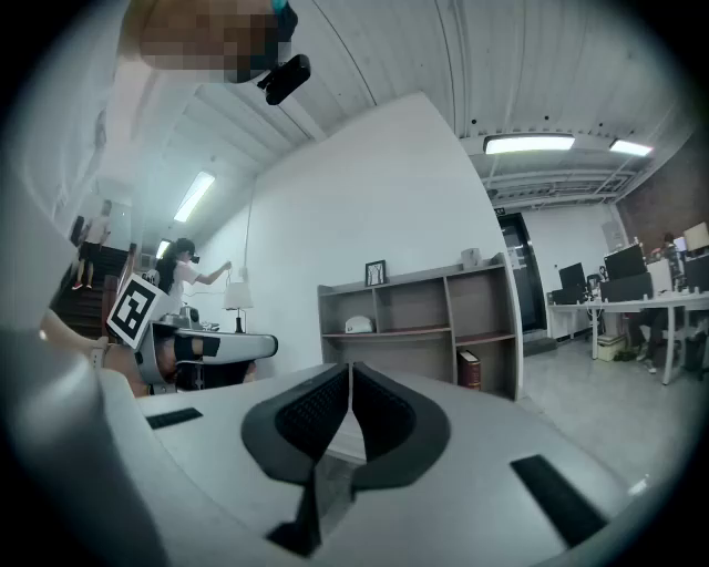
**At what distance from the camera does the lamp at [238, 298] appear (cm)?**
94.7 centimetres

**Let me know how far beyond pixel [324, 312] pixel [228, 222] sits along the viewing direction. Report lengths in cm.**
81.7 centimetres

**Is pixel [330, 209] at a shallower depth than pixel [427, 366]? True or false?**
False

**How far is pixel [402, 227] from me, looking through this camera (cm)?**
85.7 centimetres

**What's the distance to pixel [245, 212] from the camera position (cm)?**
154.1 centimetres

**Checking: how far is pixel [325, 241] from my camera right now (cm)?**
104.5 centimetres

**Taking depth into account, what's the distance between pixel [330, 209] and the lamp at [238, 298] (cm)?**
83.9 centimetres

